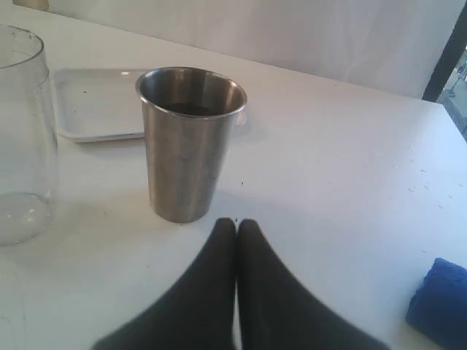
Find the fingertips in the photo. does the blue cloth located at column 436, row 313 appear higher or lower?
In the photo, the blue cloth located at column 436, row 313 appears lower than the fingertips.
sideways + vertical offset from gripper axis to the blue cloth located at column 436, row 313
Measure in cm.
The gripper should go 15.5cm to the right and 13.3cm down.
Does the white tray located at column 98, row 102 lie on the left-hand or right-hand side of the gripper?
For the white tray located at column 98, row 102, it's left.
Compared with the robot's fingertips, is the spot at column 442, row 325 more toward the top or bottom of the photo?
The spot at column 442, row 325 is closer to the bottom edge than the robot's fingertips.
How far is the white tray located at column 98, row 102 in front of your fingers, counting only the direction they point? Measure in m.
About 0.398m, forward only.
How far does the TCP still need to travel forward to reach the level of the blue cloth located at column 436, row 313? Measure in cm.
Close to 11.5cm.
